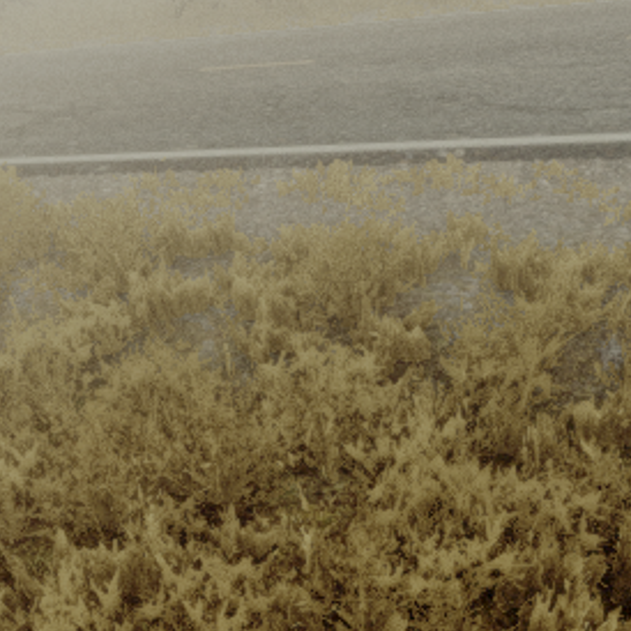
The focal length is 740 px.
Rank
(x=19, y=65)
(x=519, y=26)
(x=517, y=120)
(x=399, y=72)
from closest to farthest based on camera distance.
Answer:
(x=517, y=120) → (x=399, y=72) → (x=519, y=26) → (x=19, y=65)

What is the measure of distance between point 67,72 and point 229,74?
330 centimetres

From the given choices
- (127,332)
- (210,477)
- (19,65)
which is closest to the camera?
(210,477)

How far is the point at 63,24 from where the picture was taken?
62.9 feet

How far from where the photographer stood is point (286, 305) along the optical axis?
210 inches

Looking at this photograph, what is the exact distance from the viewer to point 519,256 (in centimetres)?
545

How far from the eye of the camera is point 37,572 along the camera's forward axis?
3.58 metres

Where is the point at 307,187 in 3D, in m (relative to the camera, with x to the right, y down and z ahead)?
(-0.14, -1.21, 7.31)

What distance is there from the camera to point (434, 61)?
10.6 meters

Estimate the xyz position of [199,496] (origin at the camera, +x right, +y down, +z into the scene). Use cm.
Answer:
(-63, 96, 378)

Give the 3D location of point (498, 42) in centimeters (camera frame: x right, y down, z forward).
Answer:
(244, -378, 1119)

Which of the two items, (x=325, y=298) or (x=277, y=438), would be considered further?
(x=325, y=298)

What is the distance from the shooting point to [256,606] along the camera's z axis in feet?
9.71

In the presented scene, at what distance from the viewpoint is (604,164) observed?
24.6 feet

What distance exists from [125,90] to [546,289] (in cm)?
785

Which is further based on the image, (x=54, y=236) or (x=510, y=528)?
(x=54, y=236)

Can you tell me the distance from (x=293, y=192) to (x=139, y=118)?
3.22 meters

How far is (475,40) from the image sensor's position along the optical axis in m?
11.5

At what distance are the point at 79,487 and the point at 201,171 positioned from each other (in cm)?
514

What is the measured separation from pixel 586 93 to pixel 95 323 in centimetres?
636

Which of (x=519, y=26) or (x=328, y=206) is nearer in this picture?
(x=328, y=206)

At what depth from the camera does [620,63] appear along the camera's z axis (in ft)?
31.7

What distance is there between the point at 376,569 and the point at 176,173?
6.03m
